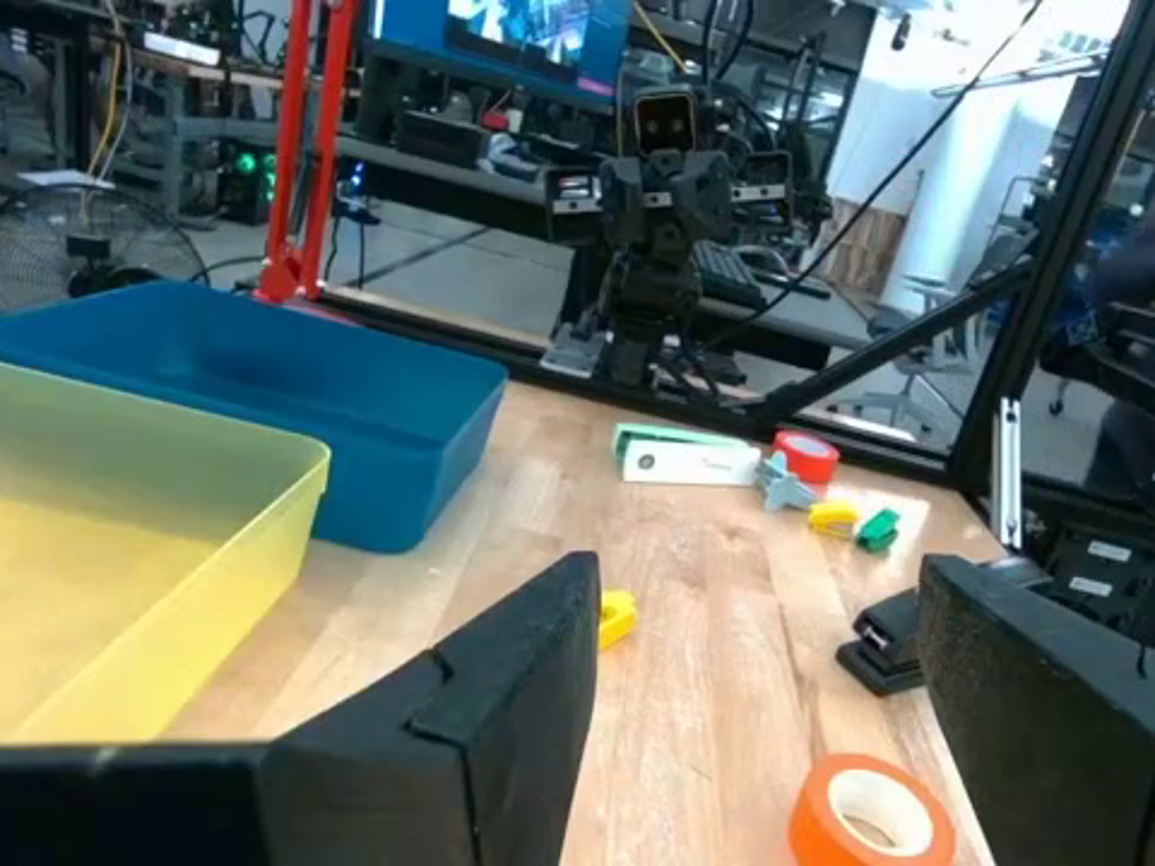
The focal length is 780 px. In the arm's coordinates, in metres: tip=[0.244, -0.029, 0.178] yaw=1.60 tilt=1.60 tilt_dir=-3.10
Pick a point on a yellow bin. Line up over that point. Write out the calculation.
Yellow bin: at (109, 508)
Going straight down, the gripper lands: below the image
Offset right in the image ≈ -0.263 m
Offset up in the image ≈ 0.259 m
Image right, in the arm's axes = (cos(yaw), sin(yaw)) = (cos(1.60), sin(1.60)) = (-0.029, 1.000)
Image up, in the arm's axes = (-sin(yaw), cos(yaw)) = (-1.000, -0.029)
Move = offset right × image right + offset up × image up = -0.263 × (-0.029, 1.000) + 0.259 × (-1.000, -0.029) = (-0.251, -0.271) m
New position = tip + move = (0.244, -0.029) + (-0.251, -0.271) = (-0.007, -0.300) m
Length of the move = √((-0.251)² + (-0.271)²) = 0.369 m
Already lined up (within 0.02 m)? 0.369 ≥ 0.02, so no
